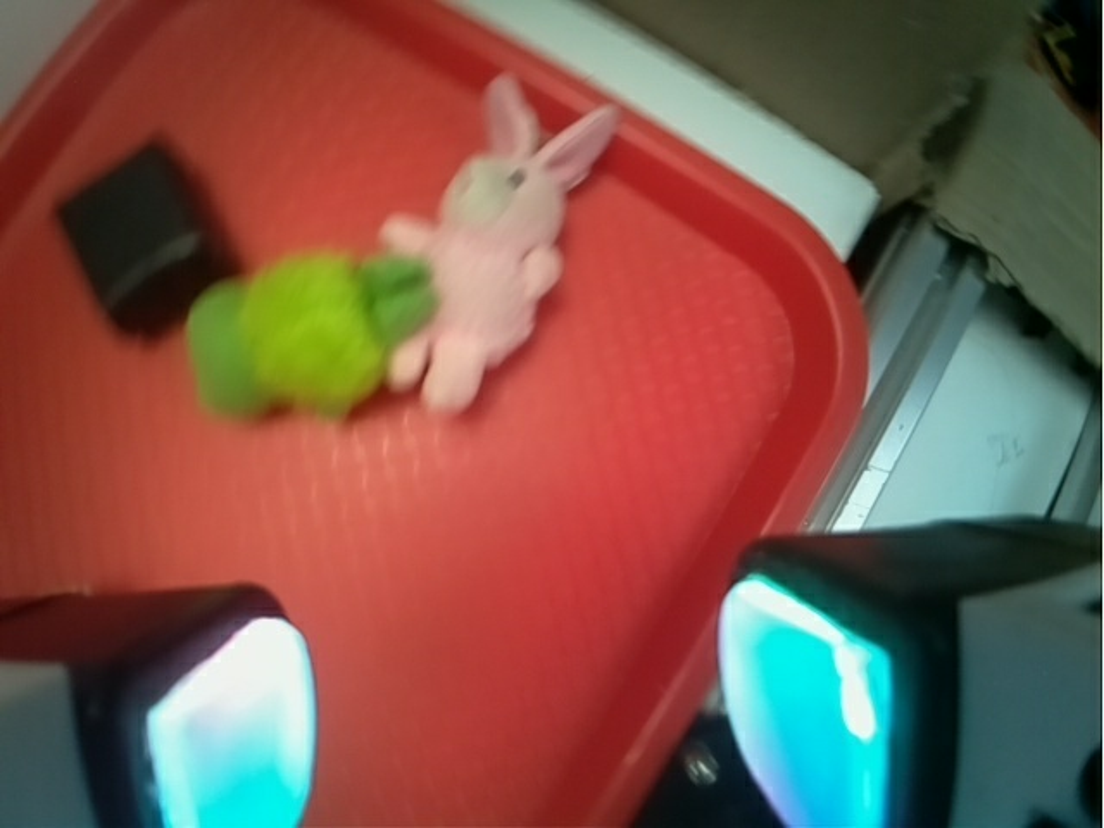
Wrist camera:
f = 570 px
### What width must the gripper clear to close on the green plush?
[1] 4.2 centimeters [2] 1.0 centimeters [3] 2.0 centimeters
1

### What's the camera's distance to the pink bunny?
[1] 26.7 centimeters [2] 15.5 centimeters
2

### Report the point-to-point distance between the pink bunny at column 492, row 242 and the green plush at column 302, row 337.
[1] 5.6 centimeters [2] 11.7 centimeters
1

